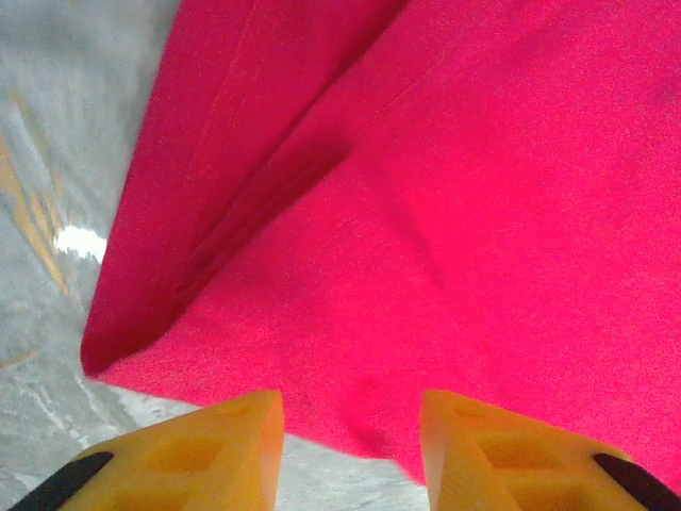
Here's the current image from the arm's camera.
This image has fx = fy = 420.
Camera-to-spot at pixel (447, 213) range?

Close to 5.2 in.

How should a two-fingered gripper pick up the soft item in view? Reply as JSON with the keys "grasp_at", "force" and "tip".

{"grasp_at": "a raised fold or loose edge", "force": "gentle", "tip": "pinch the fabric between the fingertips and lift slowly"}

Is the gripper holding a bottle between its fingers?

No, there's no bottle.

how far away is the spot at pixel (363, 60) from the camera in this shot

Roughly 4.1 in from the viewpoint.

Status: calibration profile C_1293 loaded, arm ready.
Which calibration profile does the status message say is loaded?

C_1293

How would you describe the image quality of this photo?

The picture is grainy and a bit soft, with a bright glare spot on the surface at the left.

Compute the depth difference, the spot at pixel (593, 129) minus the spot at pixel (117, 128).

Approximately 1.3 in.

